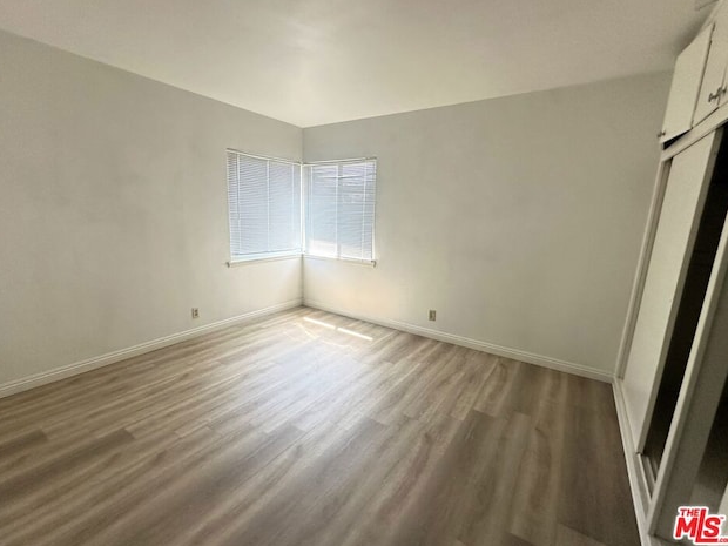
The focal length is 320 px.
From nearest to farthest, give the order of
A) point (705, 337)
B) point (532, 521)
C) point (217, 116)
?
1. point (705, 337)
2. point (532, 521)
3. point (217, 116)

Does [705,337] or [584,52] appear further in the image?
[584,52]

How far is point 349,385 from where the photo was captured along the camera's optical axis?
2.56 meters

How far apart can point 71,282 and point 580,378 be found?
430 centimetres

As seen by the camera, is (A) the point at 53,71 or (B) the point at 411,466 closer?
(B) the point at 411,466

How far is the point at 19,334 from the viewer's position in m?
2.27

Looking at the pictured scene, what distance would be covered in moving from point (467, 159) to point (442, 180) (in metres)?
0.32

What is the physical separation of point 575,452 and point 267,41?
322cm

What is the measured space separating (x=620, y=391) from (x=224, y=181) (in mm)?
4100

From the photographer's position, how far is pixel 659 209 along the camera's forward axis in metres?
2.24

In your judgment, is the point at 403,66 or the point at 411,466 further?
the point at 403,66

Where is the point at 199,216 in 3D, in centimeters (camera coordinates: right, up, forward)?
(-172, 59, 326)

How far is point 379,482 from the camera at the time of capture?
5.47ft

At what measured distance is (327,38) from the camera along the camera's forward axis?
1976mm

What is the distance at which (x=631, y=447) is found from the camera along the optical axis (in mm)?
1881

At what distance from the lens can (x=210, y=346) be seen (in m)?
3.19

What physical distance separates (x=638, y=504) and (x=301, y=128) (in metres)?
4.60

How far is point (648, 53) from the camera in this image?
2042 millimetres

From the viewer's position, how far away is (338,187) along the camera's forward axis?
4.06 metres

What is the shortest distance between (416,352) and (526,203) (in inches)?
69.3

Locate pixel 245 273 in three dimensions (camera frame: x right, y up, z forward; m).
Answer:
(-1.44, 0.00, 3.84)

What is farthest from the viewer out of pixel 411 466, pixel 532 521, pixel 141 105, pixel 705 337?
pixel 141 105

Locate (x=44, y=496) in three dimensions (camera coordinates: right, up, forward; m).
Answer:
(-1.54, -1.07, 1.51)
